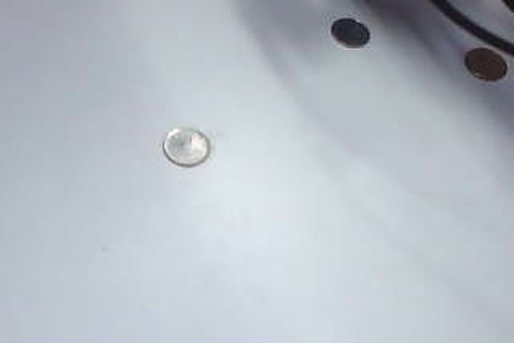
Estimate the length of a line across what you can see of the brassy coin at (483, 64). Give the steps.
Physical size ≈ 2.1 cm
Edge pixels: (464, 64), (506, 64)
Apparent size = 506 - 464 = 42 px
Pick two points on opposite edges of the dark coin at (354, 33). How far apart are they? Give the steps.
Physical size ≈ 1.9 cm
Edge pixels: (329, 33), (369, 33)
Apparent size = 369 - 329 = 40 px
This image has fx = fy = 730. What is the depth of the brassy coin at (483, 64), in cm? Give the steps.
Distance from the camera = focal length × physical size / apparent size = 730 × 2.1 / 42 = 36.5 cm
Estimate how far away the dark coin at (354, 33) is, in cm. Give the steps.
Distance from the camera = focal length × physical size / apparent size = 730 × 1.9 / 40 = 34.7 cm
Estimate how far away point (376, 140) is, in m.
0.310
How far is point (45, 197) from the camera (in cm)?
27.3
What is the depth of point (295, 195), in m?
0.289
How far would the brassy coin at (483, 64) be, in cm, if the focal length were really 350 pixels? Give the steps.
Distance from the camera = focal length × physical size / apparent size = 350 × 2.1 / 42 = 17.5 cm
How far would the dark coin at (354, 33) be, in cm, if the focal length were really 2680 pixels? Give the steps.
Distance from the camera = focal length × physical size / apparent size = 2680 × 1.9 / 40 = 127.3 cm
